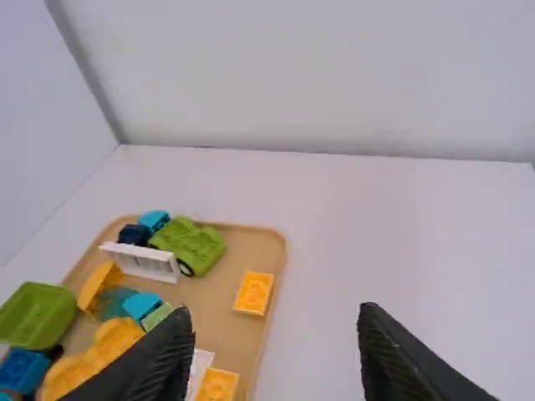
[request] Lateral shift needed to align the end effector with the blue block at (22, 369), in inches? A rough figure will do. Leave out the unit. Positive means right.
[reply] -10
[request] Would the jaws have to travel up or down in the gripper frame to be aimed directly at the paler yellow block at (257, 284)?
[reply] down
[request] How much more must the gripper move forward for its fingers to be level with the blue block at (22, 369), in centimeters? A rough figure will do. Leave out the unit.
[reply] 14
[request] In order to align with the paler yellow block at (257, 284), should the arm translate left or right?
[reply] left
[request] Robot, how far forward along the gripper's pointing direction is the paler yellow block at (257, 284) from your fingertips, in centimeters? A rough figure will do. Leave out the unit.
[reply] 21
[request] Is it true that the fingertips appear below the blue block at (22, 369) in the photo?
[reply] no
